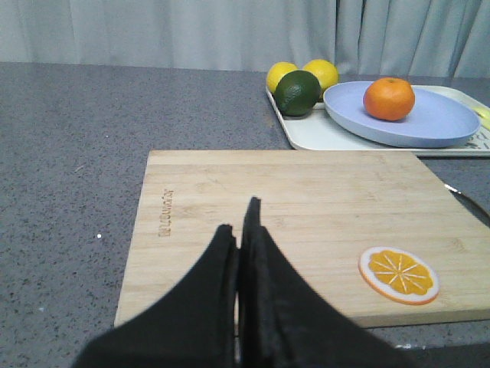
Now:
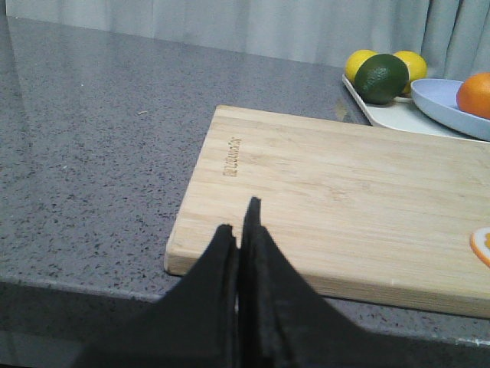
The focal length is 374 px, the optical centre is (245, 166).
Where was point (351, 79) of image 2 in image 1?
[273, 93]
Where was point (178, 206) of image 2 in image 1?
[121, 274]
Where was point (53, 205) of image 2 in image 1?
[11, 294]
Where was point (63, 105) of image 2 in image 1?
[1, 173]
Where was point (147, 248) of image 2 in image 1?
[99, 322]
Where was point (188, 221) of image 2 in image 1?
[131, 294]
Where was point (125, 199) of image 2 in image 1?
[75, 274]
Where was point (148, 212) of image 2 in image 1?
[97, 284]
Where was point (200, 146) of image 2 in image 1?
[137, 200]
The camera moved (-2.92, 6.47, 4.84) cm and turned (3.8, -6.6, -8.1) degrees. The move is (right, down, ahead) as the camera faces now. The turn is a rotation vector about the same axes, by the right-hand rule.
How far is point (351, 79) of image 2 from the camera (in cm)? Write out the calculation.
Same point in image 1: (273, 93)
Lens distortion: small
With the camera's turn undone = (273, 93) rotated by (-3.8, 6.6, 8.1) degrees = (325, 125)
Parallax in y = 125 - 79 = 46 px
Pixels from centre = 125 - 166 = -41 px
Depth = (focal length * move down - pixels from centre * move ahead) / parallax = (374 * 6.47 - (-41) * 4.84) / 46 = (2419.78 - (-198.44)) / 46 = 2618.22 / 46 = 56.9 cm
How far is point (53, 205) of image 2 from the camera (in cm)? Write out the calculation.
Same point in image 1: (11, 294)
Lens distortion: small
With the camera's turn undone = (11, 294) rotated by (-3.8, 6.6, 8.1) degrees = (47, 283)
Parallax in y = 283 - 205 = 78 px
Pixels from centre = 283 - 166 = 117 px
Depth = (focal length * move down - pixels from centre * move ahead) / parallax = (374 * 6.47 - 117 * 4.84) / 78 = (2419.78 - 566.28) / 78 = 1853.5 / 78 = 23.8 cm
